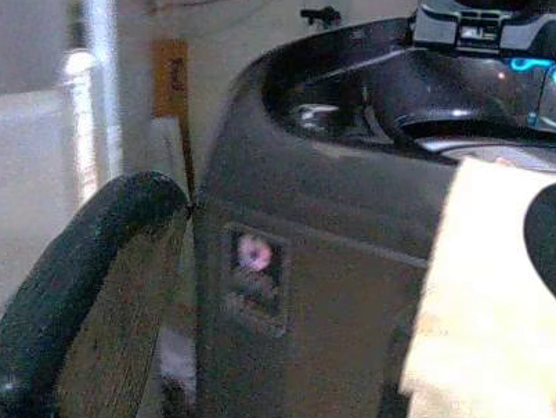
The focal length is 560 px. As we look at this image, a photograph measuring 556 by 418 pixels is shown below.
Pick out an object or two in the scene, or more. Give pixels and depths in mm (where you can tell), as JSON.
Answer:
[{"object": "beige cloth", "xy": [484, 349]}, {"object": "dark grey top-loading washing machine", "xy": [289, 238], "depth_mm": 330}]

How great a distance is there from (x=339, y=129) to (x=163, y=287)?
0.818 feet

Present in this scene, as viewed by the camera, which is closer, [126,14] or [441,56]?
[126,14]

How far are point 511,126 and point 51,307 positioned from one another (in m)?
0.642

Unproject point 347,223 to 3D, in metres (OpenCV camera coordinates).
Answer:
(0.038, 0.008, 0.304)

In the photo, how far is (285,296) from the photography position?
0.344 m

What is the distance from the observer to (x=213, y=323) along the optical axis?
0.397 meters

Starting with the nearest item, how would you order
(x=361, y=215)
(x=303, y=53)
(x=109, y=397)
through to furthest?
(x=109, y=397), (x=361, y=215), (x=303, y=53)

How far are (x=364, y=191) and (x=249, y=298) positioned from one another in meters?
0.114

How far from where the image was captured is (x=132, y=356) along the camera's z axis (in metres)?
0.085

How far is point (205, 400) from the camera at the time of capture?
17.05 inches

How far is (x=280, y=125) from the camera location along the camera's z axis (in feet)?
1.065

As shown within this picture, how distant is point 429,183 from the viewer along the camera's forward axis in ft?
0.893

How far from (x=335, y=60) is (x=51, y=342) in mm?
419

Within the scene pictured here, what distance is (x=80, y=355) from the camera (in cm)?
6.8

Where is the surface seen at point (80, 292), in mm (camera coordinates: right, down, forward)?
(-23, 10, 69)

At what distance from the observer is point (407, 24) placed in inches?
23.22

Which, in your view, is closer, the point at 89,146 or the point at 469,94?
the point at 89,146
